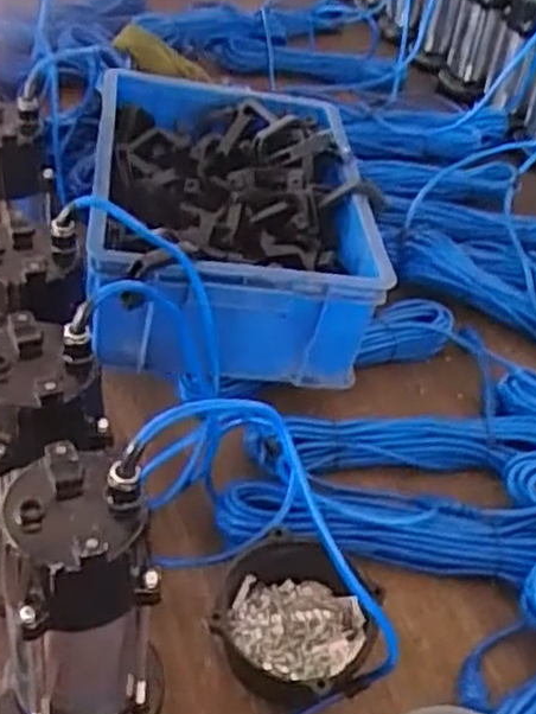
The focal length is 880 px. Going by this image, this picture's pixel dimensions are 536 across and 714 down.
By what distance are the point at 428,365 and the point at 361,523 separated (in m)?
0.301

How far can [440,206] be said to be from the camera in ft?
4.146

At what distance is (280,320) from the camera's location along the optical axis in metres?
0.862

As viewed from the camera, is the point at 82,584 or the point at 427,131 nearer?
the point at 82,584

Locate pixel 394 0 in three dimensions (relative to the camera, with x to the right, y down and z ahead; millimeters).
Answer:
(260, -734, 1807)

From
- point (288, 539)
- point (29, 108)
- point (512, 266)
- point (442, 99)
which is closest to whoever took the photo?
point (288, 539)

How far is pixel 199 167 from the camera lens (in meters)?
1.065

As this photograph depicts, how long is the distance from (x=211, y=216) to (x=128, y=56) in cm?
52.9

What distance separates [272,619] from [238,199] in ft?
1.566

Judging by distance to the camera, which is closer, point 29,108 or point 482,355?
point 29,108

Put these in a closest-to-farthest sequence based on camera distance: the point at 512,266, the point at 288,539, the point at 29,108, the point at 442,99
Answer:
the point at 288,539 → the point at 29,108 → the point at 512,266 → the point at 442,99

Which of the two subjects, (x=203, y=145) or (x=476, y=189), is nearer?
(x=203, y=145)

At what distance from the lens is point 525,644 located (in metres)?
0.791

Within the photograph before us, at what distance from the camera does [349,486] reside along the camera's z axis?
902mm

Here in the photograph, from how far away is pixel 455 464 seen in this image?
93.5 centimetres

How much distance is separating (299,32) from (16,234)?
130.2cm

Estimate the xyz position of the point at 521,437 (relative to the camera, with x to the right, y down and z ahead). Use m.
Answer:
(0.271, 0.086, 0.947)

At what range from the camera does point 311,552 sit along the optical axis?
0.764m

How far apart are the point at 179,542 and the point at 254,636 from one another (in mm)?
121

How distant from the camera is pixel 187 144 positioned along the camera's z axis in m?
1.049

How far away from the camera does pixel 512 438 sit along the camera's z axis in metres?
0.942

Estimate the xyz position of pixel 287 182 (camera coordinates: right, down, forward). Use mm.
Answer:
(23, -203, 1016)

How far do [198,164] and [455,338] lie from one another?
379 millimetres
